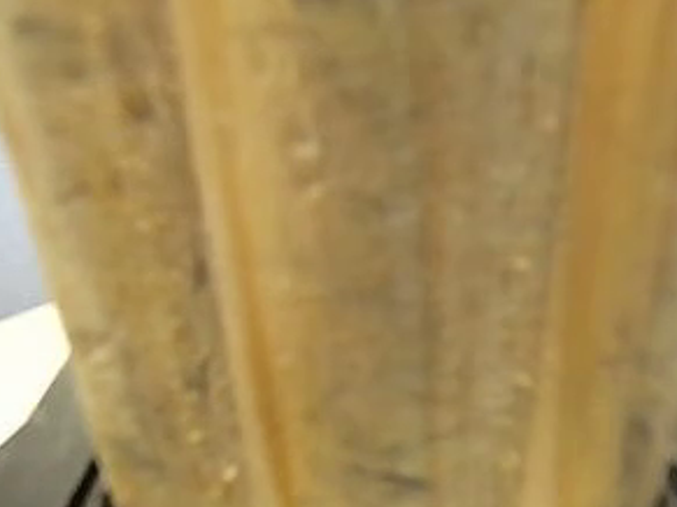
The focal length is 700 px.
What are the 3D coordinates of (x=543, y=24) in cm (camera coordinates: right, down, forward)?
(1.2, -1.4, 4.1)

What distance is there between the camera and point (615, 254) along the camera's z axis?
4.7 cm

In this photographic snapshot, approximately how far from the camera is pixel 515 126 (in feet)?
0.14

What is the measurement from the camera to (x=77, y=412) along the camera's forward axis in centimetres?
7.1

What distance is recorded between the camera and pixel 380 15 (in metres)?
0.04

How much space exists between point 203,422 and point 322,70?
2.9cm

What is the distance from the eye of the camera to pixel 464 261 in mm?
48

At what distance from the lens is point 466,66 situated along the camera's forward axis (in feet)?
0.14

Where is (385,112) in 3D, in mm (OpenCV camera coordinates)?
(3, -9, 43)

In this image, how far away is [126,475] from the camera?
0.06 metres

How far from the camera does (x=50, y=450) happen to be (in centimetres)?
6.7

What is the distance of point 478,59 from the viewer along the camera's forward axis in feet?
0.14

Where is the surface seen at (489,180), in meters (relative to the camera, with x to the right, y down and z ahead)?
(0.010, -0.005, 0.045)
